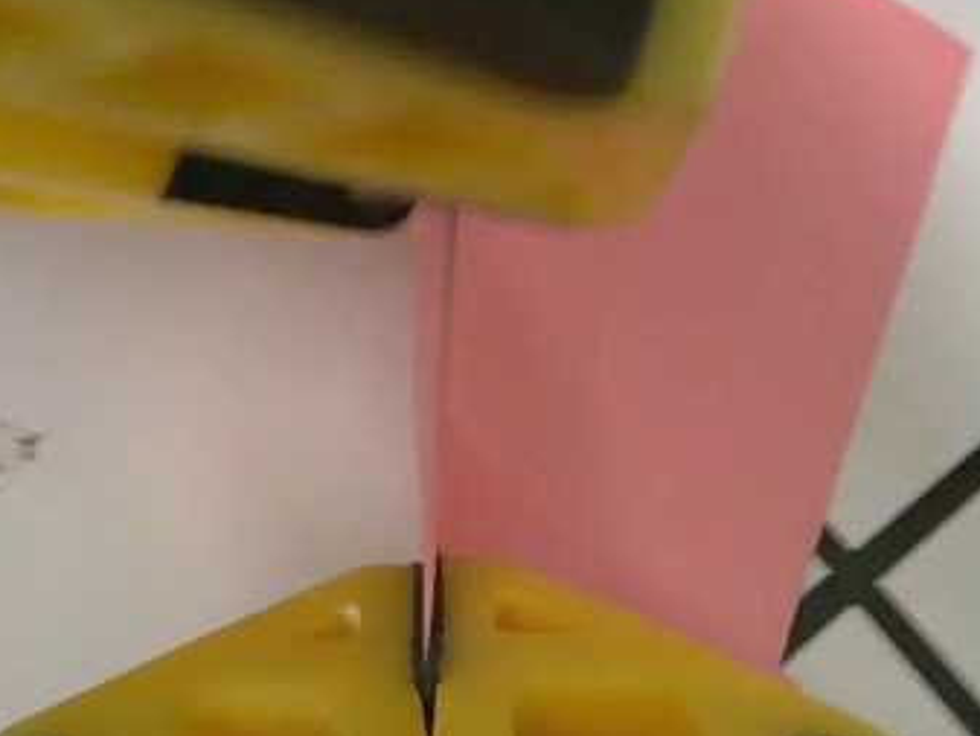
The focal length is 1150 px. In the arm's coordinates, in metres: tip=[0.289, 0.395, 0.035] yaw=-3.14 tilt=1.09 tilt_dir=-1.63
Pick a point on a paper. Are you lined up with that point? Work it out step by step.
Paper: pixel (655, 376)
Going straight down, the gripper lands at: (431, 631)
Offset right in the picture ≈ 0.029 m
Offset up in the picture ≈ 0.035 m
Picture right, in the arm's axes = (cos(yaw), sin(yaw)) = (cos(-3.14), sin(-3.14)) = (-1.000, -0.002)
Picture up, in the arm's axes = (-sin(yaw), cos(yaw)) = (0.002, -1.000)
Move = offset right × picture right + offset up × picture up = 0.029 × (-1.000, -0.002) + 0.035 × (0.002, -1.000) = (-0.029, -0.035) m
Target = tip + move = (0.289, 0.395) + (-0.029, -0.035) = (0.260, 0.360) m
Length of the move = √((-0.029)² + (-0.035)²) = 0.045 m
Lined up (within 0.02 m)? 0.045 ≥ 0.02, so no
